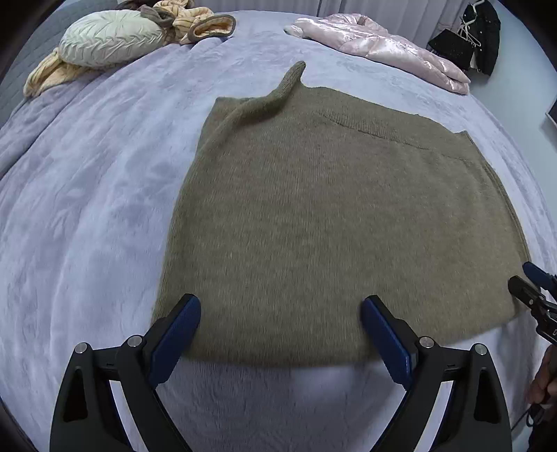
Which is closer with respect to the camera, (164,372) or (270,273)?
(164,372)

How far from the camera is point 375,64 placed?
1.175 ft

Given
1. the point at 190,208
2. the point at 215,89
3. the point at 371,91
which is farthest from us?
the point at 371,91

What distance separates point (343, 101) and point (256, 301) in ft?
0.83

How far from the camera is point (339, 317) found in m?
0.11

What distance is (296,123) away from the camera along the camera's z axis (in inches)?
7.30

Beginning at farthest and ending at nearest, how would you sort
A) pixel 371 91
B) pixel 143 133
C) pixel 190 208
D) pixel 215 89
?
pixel 371 91 → pixel 215 89 → pixel 143 133 → pixel 190 208

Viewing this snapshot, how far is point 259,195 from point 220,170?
37 mm

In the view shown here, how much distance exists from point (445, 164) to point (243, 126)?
0.800ft

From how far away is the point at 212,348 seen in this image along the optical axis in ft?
0.33

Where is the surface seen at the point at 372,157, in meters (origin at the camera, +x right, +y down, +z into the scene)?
(0.088, -0.075, 0.179)

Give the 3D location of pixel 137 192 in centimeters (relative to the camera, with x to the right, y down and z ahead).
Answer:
(-11.7, -3.7, 14.7)

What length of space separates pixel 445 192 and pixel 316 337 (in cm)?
19.8

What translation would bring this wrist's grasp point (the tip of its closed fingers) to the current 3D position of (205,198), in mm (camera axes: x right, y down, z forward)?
(-50, -61, 7)

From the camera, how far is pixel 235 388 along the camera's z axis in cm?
9.5

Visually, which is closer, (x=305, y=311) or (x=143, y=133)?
(x=305, y=311)

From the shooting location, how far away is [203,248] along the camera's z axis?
0.12m

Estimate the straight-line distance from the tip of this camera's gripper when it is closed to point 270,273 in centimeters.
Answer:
1.8

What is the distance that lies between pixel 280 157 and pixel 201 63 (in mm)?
273

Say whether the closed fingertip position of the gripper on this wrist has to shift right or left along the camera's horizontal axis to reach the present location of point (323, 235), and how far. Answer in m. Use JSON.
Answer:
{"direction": "right", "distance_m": 0.029}

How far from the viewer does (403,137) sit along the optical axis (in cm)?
20.9

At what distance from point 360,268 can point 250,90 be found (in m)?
0.24

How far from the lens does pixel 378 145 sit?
19.1cm

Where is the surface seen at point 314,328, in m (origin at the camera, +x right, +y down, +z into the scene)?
(0.019, 0.050, 0.108)

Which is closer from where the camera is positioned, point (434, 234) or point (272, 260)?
point (272, 260)

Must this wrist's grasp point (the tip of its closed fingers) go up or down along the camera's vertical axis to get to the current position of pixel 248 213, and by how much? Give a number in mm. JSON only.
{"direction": "up", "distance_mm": 49}

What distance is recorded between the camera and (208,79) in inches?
9.14
